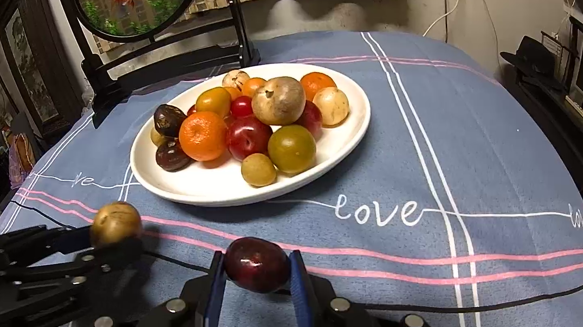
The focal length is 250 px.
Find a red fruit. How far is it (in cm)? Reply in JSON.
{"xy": [247, 136], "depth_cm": 20.2}
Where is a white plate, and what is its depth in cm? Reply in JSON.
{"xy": [220, 185], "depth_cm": 21.7}
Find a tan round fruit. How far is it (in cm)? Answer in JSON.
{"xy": [279, 101], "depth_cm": 17.7}
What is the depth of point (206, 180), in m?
0.226
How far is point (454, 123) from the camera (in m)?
0.195
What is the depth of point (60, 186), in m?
0.307
